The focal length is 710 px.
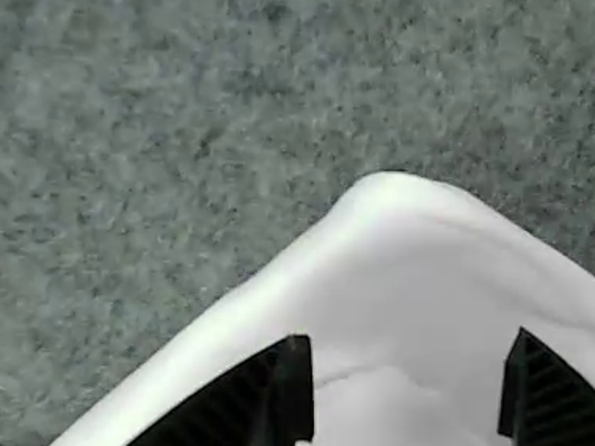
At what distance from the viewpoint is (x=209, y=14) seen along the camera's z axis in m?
0.13

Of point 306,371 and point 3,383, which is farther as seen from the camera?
point 3,383

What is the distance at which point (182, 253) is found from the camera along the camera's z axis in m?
0.15

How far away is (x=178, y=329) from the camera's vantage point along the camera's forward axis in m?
0.15

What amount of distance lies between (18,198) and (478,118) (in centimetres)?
9.1

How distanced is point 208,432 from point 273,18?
0.246ft

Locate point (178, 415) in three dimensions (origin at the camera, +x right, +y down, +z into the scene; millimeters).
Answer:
(-18, 29, 107)

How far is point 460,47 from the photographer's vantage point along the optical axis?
0.14 meters

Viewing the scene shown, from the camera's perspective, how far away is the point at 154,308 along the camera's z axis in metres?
0.15

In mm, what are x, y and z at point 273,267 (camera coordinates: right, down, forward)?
(-5, 9, 147)

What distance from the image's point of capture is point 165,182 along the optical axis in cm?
14.3

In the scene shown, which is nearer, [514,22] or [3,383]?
[514,22]

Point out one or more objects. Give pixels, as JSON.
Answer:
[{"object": "white shirt", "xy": [421, 281]}]

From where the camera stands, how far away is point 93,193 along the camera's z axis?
144 mm

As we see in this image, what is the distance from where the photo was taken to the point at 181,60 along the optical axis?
0.445ft

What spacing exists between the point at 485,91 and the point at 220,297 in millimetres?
68

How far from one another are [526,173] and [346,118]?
0.127 feet
